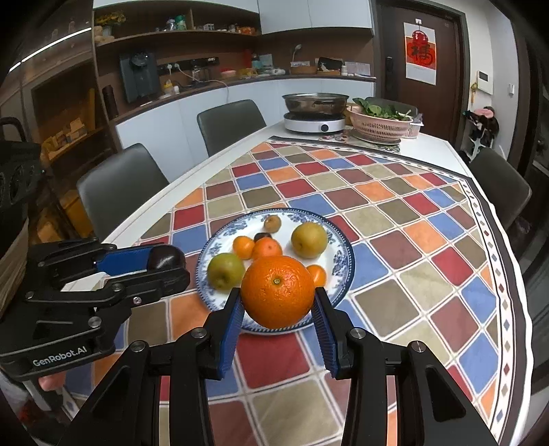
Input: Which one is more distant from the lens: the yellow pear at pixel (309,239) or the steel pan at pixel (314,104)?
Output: steel pan
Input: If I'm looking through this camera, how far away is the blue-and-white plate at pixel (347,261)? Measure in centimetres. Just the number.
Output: 26.7
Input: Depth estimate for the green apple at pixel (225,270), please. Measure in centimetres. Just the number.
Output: 23.7
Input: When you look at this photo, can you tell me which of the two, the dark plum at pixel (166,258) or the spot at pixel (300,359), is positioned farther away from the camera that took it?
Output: spot at pixel (300,359)
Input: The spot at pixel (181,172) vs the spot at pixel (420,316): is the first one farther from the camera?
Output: yes
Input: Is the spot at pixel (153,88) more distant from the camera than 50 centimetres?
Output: yes
